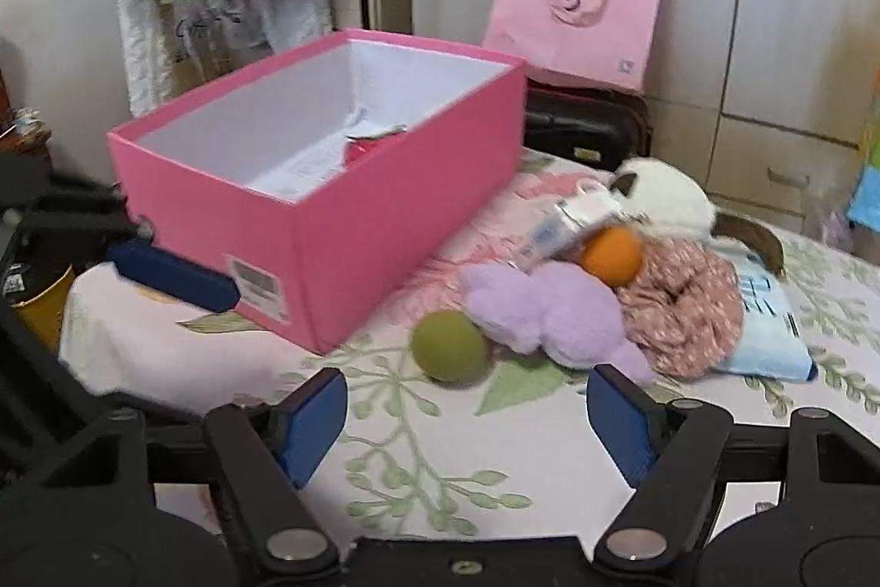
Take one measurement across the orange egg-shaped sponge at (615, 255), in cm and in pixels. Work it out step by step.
Real size ~ 3.8 cm
Endpoints: (589, 238), (638, 270)
Size in the image = sqrt((638 - 589)**2 + (270 - 238)**2) = 59 px
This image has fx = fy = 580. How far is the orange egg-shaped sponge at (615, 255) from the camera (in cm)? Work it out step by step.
Distance = focal length * real size / size in the image = 580 * 3.8 / 59 = 37.4 cm
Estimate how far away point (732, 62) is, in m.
1.01
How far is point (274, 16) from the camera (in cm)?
137.4
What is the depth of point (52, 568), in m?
0.04
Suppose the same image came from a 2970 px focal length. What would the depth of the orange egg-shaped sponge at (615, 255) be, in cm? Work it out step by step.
Distance = focal length * real size / size in the image = 2970 * 3.8 / 59 = 191.3 cm
